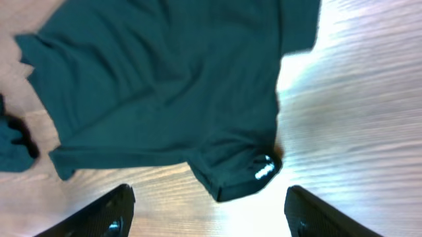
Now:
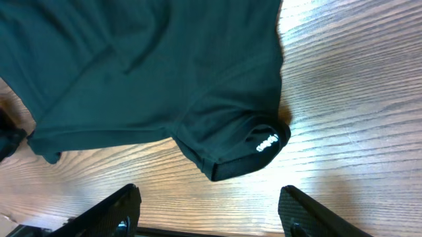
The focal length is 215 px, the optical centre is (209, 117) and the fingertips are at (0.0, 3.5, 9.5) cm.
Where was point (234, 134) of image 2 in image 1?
[239, 163]
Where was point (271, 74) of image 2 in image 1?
[270, 119]
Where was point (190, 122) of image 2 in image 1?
[205, 150]
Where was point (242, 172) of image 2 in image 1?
[242, 194]
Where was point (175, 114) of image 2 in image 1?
[194, 143]
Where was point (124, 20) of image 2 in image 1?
[166, 71]
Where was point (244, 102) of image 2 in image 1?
[248, 138]
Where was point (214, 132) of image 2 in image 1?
[223, 160]
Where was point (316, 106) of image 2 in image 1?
[300, 144]
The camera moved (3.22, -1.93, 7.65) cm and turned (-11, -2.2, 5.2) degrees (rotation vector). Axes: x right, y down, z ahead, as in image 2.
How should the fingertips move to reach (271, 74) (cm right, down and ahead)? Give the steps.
Match in image 1: (270, 119)
Lens distortion: small
With the camera's turn undone = (270, 119) rotated by (11, 2.2, -5.2) degrees = (278, 71)
Disparity in x = 278 - 271 = 7 px, too small to triangulate
Depth by eye ≈ 22.1 cm
Right of the camera = (x - centre x) * depth / focal length = (271 - 209) * 22.1 / 215 = 6.4 cm
Down from the camera = (y - centre y) * depth / focal length = (74 - 117) * 22.1 / 215 = -4.4 cm
From the fingertips = (right, down, depth) - fingertips = (6.4, -4.4, 22.1) - (0.0, 3.5, 9.5) = (6.4, -7.9, 12.6) cm
Would closing now pinch that exact spot? no
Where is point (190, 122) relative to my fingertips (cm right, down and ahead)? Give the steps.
Match in image 1: (205, 150)
Lens distortion: small
With the camera's turn undone = (205, 150) rotated by (11, 2.2, -5.2) degrees = (214, 108)
Disparity in x = 214 - 190 = 24 px
Pixels from centre = 214 - 209 = 5 px
Depth = (focal length * move right - pixels from centre * move ahead) / disparity = (215 * 3.22 - 5 * 7.65) / 24 = (692.3 - 38.25) / 24 = 654.05 / 24 = 27.3 cm
Right of the camera = (x - centre x) * depth / focal length = (190 - 209) * 27.3 / 215 = -2.4 cm
Down from the camera = (y - centre y) * depth / focal length = (122 - 117) * 27.3 / 215 = 0.6 cm
From the fingertips = (right, down, depth) - fingertips = (-2.4, 0.6, 27.3) - (0.0, 3.5, 9.5) = (-2.4, -2.9, 17.8) cm
Would closing now pinch that exact spot? no
